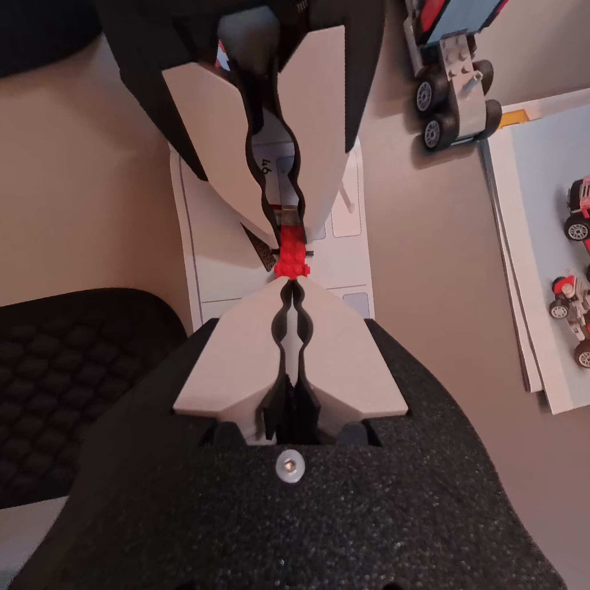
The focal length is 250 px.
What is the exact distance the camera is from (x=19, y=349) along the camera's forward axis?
5.89 inches

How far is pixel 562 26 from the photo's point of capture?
16.6cm

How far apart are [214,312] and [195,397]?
10.9 centimetres

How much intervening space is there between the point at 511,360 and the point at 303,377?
0.184 metres

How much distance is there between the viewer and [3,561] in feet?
0.575

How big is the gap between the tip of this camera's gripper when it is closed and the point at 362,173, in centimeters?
9.1

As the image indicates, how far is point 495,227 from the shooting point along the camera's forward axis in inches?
6.76

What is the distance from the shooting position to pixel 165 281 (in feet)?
0.556

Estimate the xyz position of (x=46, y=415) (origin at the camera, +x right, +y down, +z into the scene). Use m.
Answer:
(-0.152, 0.074, 0.152)

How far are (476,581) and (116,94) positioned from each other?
260 mm

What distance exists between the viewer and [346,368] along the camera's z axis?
76 millimetres

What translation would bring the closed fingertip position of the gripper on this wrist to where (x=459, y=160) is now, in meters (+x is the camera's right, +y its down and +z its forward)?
(0.115, -0.084, 0.024)

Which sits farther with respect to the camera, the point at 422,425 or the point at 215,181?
the point at 215,181

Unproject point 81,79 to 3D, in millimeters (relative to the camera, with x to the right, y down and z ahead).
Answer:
(-140, -141, 162)

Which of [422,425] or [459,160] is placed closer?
[422,425]

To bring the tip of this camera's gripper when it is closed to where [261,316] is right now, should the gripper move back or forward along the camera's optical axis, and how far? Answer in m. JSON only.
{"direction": "back", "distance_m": 0.047}

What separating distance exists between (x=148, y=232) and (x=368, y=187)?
0.153 meters

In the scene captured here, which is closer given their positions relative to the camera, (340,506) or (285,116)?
(340,506)

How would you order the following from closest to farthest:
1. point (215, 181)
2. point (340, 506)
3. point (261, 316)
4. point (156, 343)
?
point (340, 506)
point (261, 316)
point (215, 181)
point (156, 343)

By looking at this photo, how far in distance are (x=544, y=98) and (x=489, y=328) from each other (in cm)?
15.9

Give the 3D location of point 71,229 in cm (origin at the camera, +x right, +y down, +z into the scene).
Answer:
(-15.0, -4.4, 16.7)

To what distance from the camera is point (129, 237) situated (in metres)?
0.168

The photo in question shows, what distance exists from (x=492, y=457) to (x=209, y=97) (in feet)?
0.896

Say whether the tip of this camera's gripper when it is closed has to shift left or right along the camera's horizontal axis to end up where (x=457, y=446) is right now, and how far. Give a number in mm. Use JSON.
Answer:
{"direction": "right", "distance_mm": 40}

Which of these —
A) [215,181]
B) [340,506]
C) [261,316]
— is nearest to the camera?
[340,506]

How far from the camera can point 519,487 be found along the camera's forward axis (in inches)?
7.06

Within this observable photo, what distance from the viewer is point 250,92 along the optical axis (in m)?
0.122
